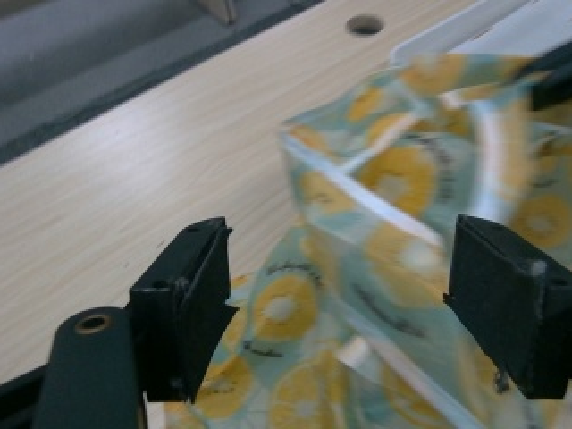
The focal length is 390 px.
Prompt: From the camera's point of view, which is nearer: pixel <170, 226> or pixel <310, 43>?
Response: Pixel <170, 226>.

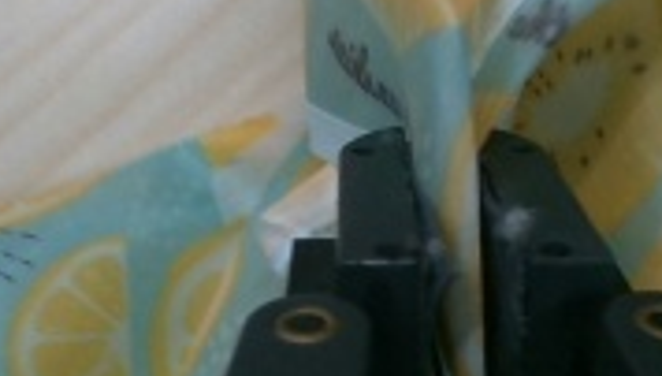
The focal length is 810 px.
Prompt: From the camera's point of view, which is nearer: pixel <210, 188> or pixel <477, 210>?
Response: Pixel <477, 210>.

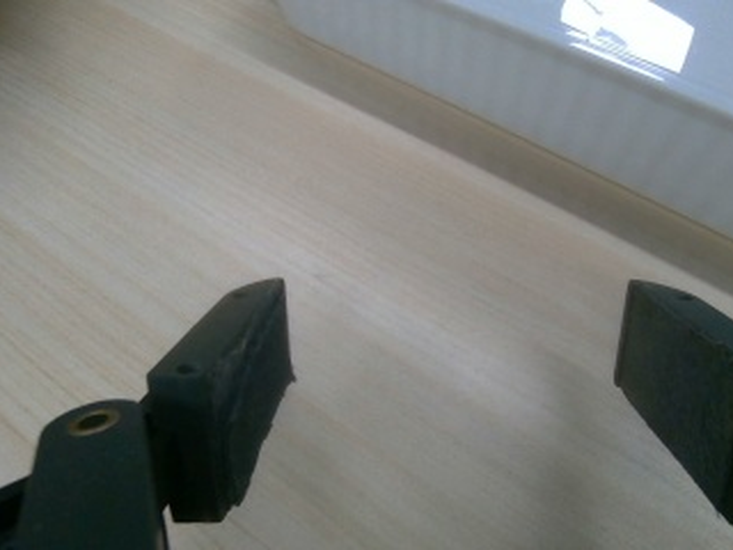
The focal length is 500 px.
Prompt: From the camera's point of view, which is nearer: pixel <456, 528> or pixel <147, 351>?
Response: Pixel <456, 528>.

